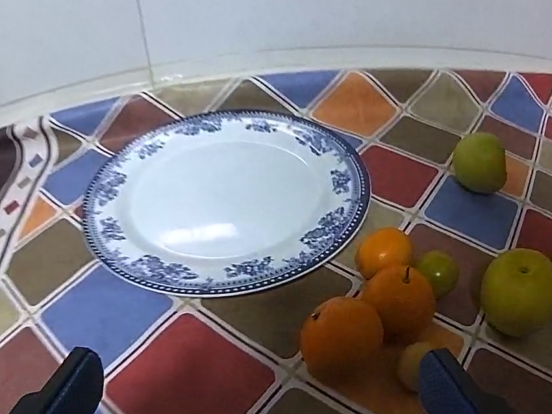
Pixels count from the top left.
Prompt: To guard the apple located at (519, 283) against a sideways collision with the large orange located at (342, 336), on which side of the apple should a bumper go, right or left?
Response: Left

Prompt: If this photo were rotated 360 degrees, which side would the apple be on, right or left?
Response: Right

